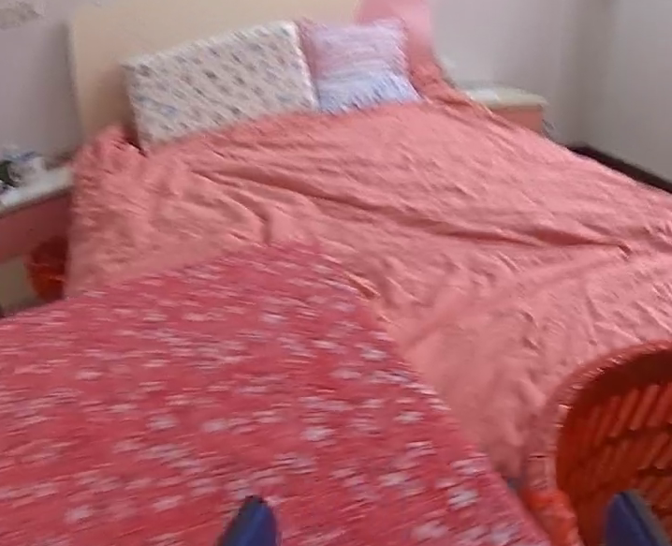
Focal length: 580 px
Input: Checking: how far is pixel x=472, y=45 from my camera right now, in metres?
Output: 2.514 m
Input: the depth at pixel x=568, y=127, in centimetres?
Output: 291.1 cm
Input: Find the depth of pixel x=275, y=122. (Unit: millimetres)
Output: 1965 mm
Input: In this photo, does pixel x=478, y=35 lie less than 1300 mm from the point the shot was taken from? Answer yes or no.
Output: no
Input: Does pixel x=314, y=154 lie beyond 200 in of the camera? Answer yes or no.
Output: no
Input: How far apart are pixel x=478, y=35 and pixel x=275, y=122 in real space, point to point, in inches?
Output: 46.1 in
